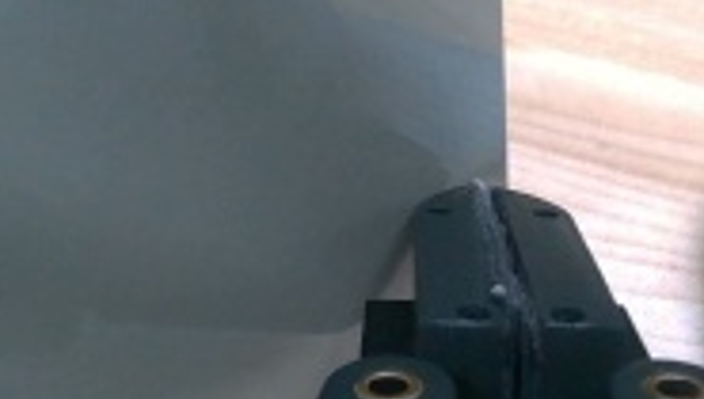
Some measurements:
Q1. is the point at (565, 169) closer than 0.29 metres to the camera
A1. Yes

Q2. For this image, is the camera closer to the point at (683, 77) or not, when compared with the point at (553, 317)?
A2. No

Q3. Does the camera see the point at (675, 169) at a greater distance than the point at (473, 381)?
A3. Yes

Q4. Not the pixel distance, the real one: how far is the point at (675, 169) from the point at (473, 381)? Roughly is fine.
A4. Roughly 0.12 metres

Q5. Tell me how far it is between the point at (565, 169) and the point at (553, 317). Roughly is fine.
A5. Roughly 0.11 metres

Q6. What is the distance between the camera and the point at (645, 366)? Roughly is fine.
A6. Roughly 0.07 metres

